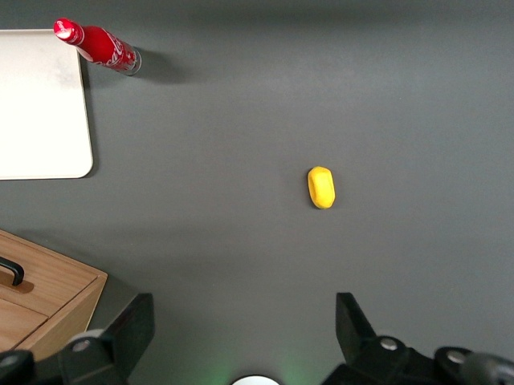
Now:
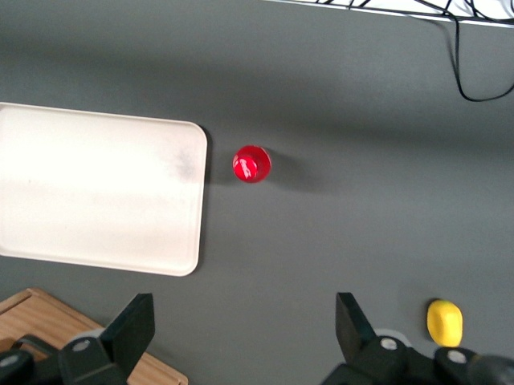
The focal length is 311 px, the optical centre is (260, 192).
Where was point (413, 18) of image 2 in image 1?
out of view
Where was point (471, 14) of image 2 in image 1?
out of view
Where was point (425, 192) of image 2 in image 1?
[285, 70]
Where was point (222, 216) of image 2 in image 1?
[107, 117]
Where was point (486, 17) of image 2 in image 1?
out of view
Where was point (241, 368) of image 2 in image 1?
[151, 258]
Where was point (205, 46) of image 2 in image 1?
out of view
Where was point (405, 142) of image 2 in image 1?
[259, 24]
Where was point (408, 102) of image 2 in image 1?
out of view
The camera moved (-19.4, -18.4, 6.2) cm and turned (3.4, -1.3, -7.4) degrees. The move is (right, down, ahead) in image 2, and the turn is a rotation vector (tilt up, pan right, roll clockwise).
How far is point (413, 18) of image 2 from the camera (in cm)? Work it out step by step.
Match in image 1: out of view, so can't triangulate
Depth ≈ 48.6 cm
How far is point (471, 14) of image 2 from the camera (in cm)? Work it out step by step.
Match in image 1: out of view, so can't triangulate
Depth ≈ 48.4 cm
